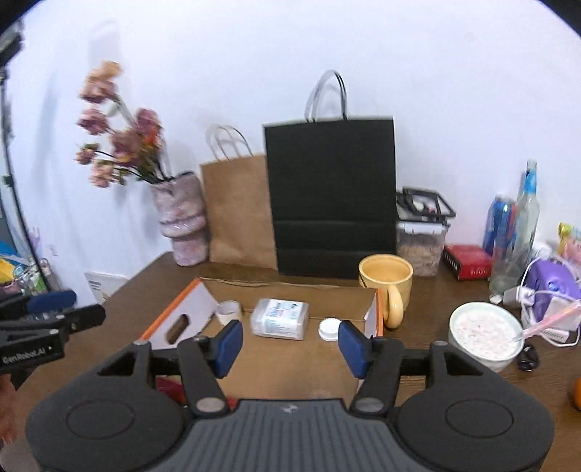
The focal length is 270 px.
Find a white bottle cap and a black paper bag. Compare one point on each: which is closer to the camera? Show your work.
White bottle cap: pixel (329, 328), depth ≈ 42.1 cm
Black paper bag: pixel (332, 196), depth ≈ 50.7 cm
Comparison: 42.1 < 50.7
Answer: white bottle cap
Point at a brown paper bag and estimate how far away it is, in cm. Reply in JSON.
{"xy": [239, 210], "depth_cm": 63.1}
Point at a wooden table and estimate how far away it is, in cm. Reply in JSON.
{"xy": [152, 275], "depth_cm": 69.1}
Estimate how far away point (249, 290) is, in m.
0.486
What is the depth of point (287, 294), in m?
0.464
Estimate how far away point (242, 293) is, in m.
0.493
